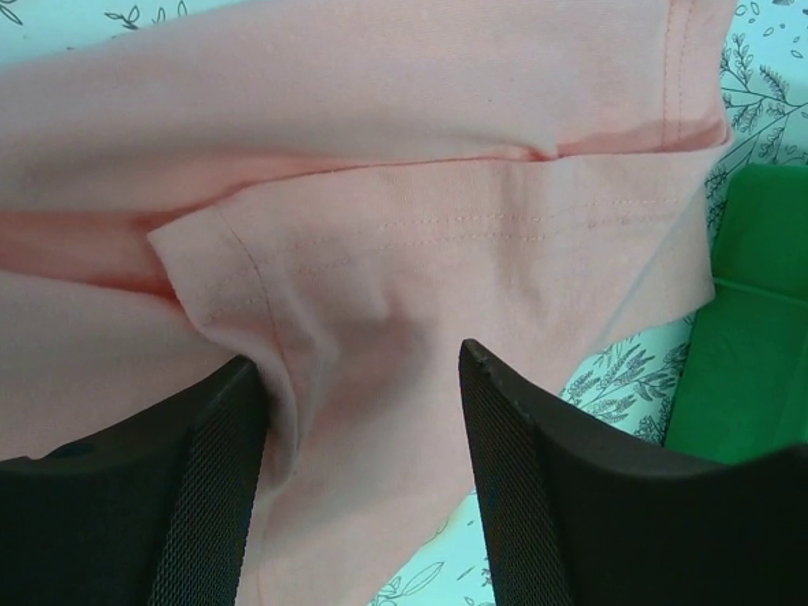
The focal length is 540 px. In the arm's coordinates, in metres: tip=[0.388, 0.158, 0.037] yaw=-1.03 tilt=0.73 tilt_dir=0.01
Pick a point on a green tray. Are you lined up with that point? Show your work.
Green tray: at (740, 408)
Spot straight below the gripper: (354, 343)
Offset right in the picture ~ 0.169 m
Offset up in the picture ~ -0.051 m
Picture right, in the arm's axes = (cos(yaw), sin(yaw)) = (cos(-1.03), sin(-1.03)) = (0.515, -0.857)
Picture up, in the arm's axes = (-sin(yaw), cos(yaw)) = (0.857, 0.515)
Move = offset right * picture right + offset up * picture up = 0.169 * (0.515, -0.857) + (-0.051) * (0.857, 0.515) = (0.043, -0.171) m
New position = tip + move = (0.388, 0.158) + (0.043, -0.171) = (0.431, -0.013) m
Distance to move = sqrt(0.043**2 + (-0.171)**2) = 0.176 m
Lined up (within 0.02 m)? 0.176 >= 0.02, so no
